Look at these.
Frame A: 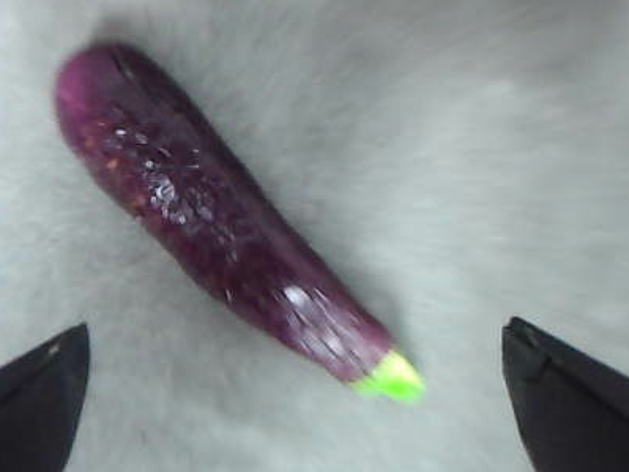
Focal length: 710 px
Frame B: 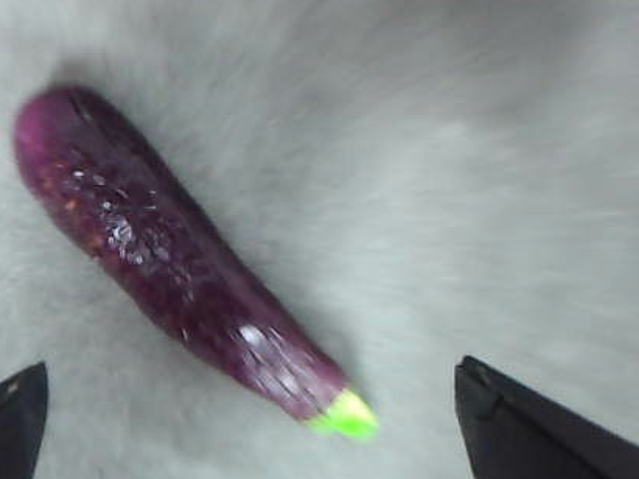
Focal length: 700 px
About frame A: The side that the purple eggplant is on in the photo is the left.
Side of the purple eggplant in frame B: left.
